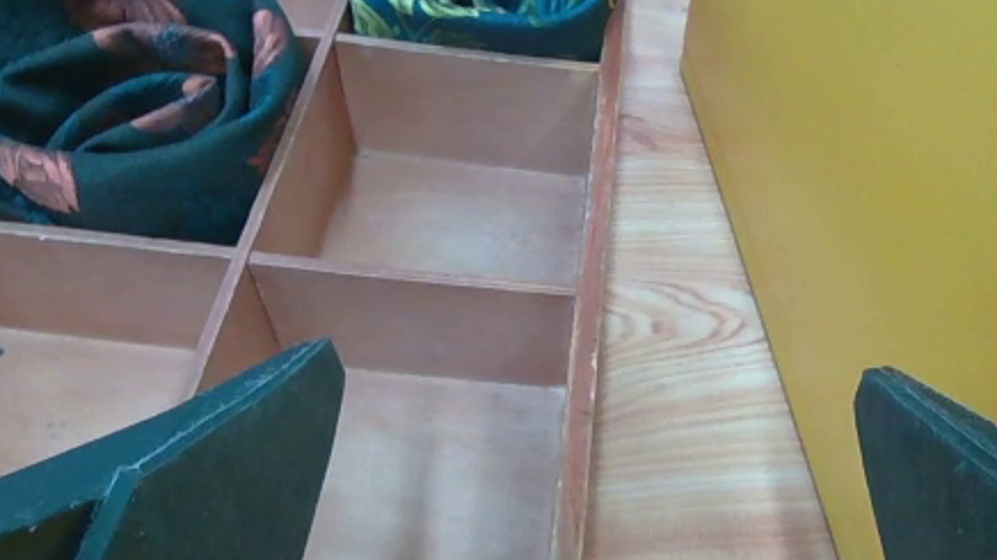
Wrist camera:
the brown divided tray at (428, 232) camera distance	0.28 metres
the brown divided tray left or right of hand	Left
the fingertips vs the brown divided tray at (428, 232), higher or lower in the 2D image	Lower
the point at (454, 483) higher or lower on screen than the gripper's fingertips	Lower
